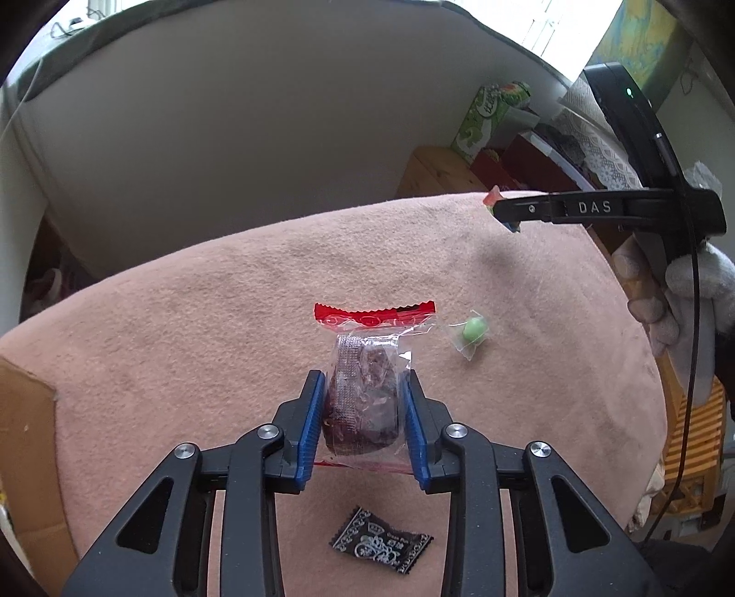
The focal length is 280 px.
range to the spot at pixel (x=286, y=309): 6 in.
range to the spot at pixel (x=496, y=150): 26 in.
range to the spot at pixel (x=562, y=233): 10 in.
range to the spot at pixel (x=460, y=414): 6 in.
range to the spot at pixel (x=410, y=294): 7 in.
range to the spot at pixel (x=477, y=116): 25 in.
